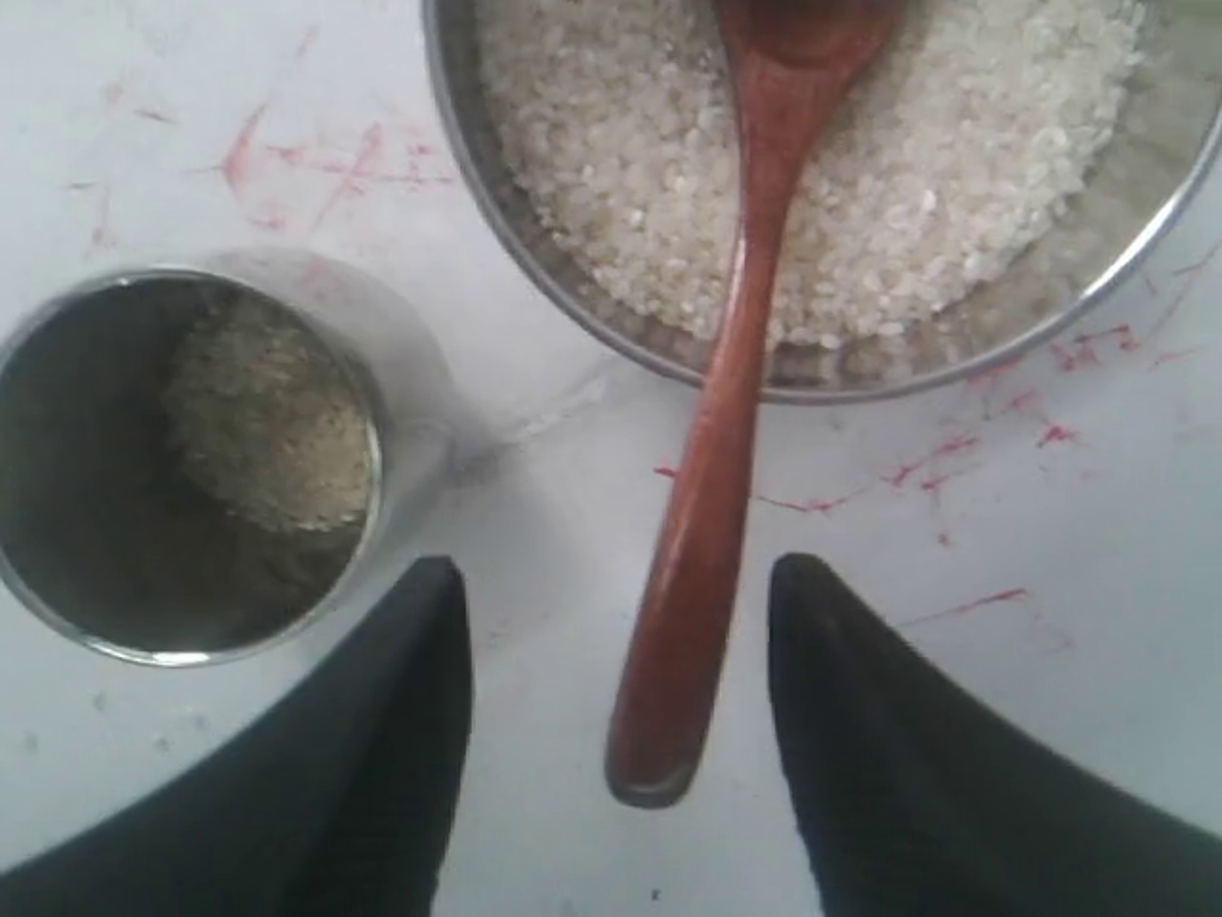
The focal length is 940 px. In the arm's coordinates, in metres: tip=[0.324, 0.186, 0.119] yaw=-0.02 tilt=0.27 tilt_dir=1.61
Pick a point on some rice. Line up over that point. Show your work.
Rice: pixel (631, 172)
Spot straight below the gripper: (606, 506)
Error right in the image ≈ 0.003 m
Error up in the image ≈ 0.073 m
Image right, in the arm's axes = (cos(yaw), sin(yaw)) = (cos(-0.02), sin(-0.02)) = (1.000, -0.020)
Image up, in the arm's axes = (-sin(yaw), cos(yaw)) = (0.020, 1.000)
Move = error right × image right + error up × image up = 0.003 × (1.000, -0.020) + 0.073 × (0.020, 1.000) = (0.004, 0.073) m
New position = tip + move = (0.324, 0.186) + (0.004, 0.073) = (0.328, 0.259) m
Length of the move = √(0.004² + 0.073²) = 0.073 m
Already lined up (within 0.02 m)? 0.073 ≥ 0.02, so no
